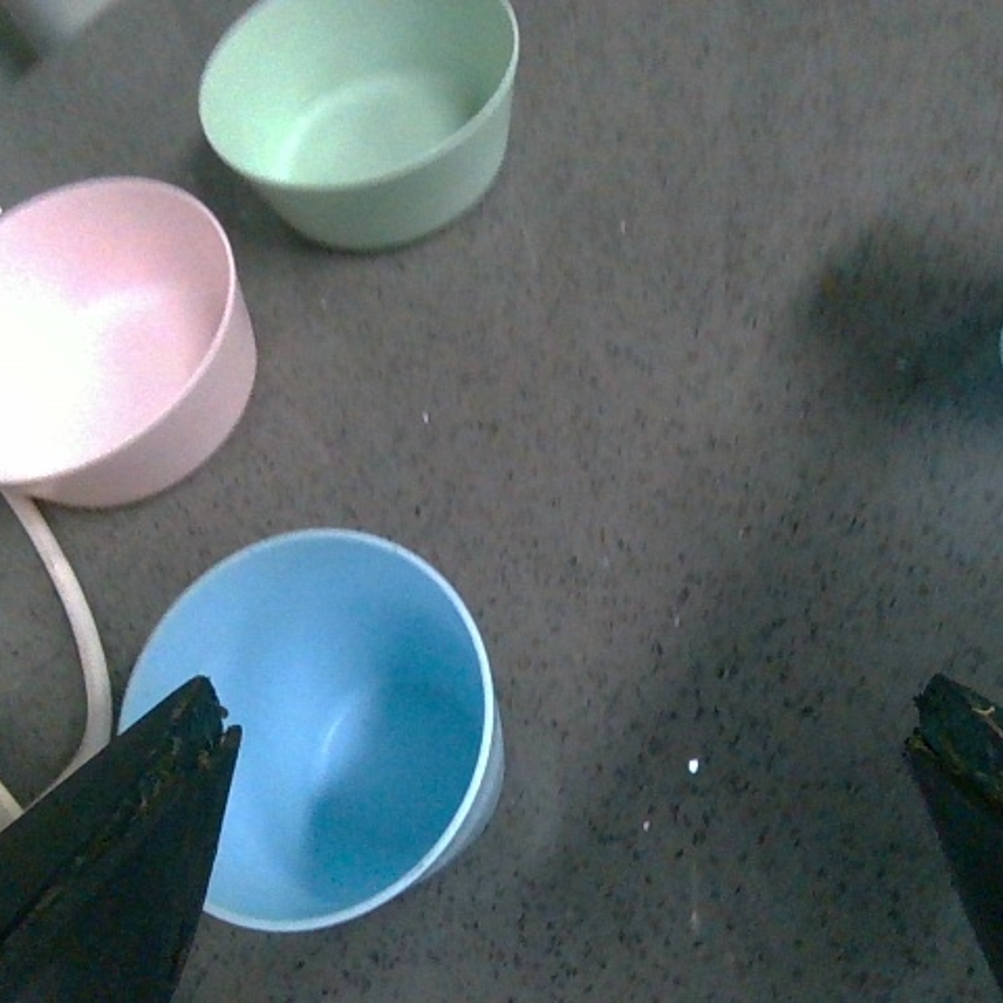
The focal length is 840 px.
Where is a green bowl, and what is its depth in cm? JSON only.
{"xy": [358, 109], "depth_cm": 35.4}
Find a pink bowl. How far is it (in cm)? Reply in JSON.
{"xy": [78, 360], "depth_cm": 32.0}
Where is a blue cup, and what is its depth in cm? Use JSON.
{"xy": [339, 648], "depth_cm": 22.4}
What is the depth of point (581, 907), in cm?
21.8
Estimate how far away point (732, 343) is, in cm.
27.9
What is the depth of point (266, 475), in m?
0.288
